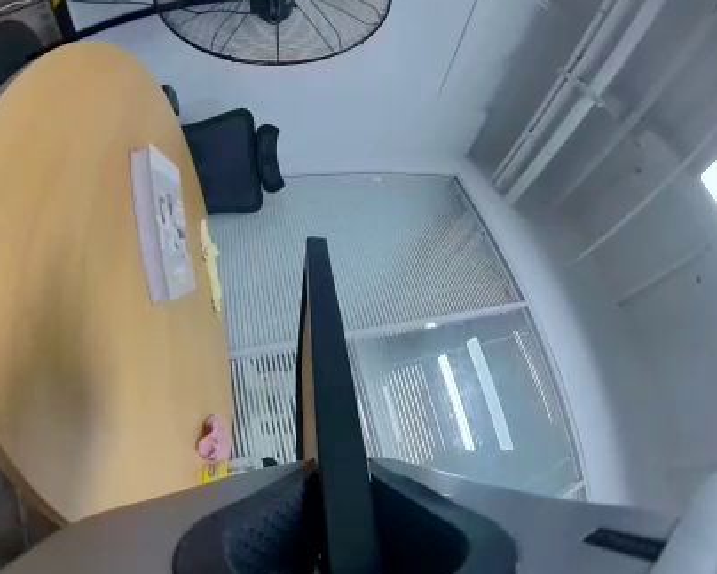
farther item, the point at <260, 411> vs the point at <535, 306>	The point at <535, 306>
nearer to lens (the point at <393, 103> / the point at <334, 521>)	The point at <334, 521>
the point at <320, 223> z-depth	152 cm
